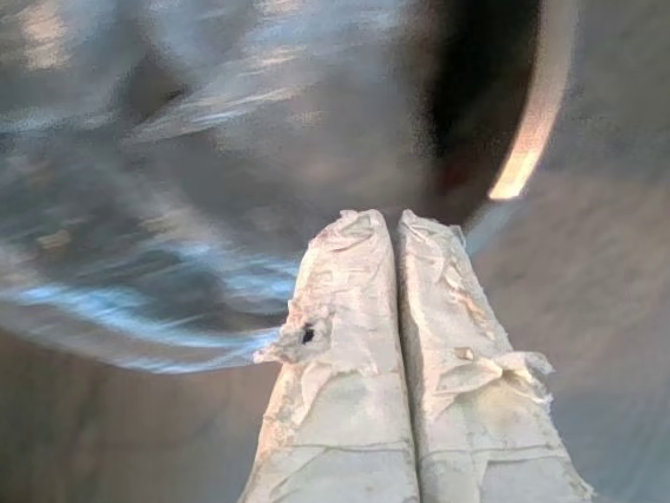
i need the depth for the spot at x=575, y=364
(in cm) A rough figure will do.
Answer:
about 58 cm
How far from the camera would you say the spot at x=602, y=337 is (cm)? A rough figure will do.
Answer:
about 57 cm
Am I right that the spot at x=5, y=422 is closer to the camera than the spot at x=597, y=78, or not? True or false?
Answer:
false
